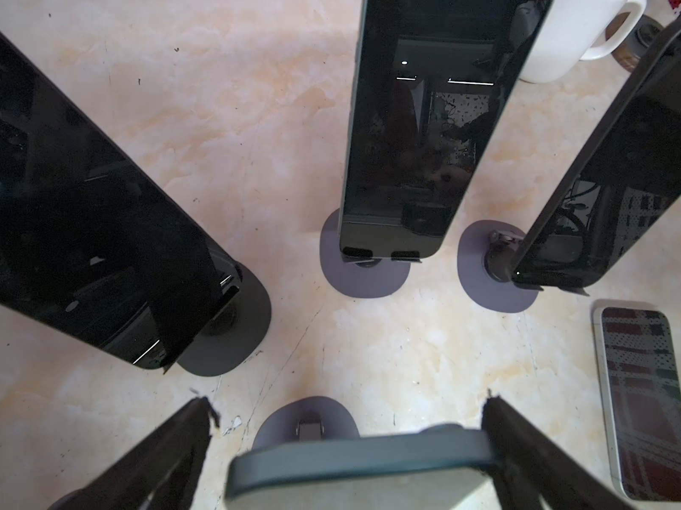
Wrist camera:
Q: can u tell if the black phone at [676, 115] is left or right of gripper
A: right
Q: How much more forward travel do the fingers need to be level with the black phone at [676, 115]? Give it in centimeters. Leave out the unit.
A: 8.7
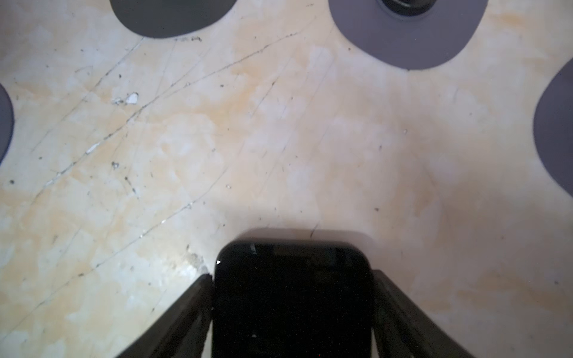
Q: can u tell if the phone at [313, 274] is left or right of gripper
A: right
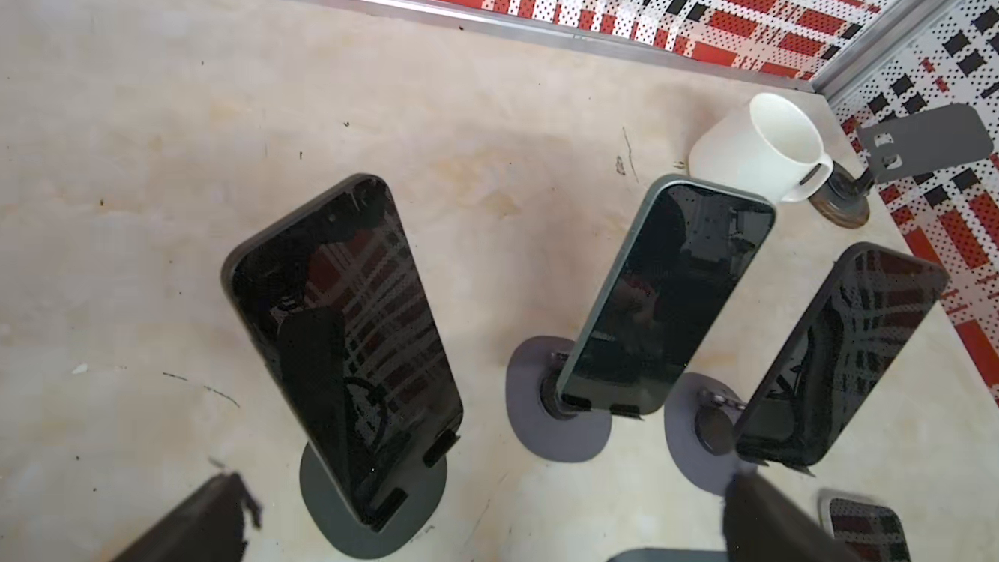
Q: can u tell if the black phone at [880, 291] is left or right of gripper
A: right
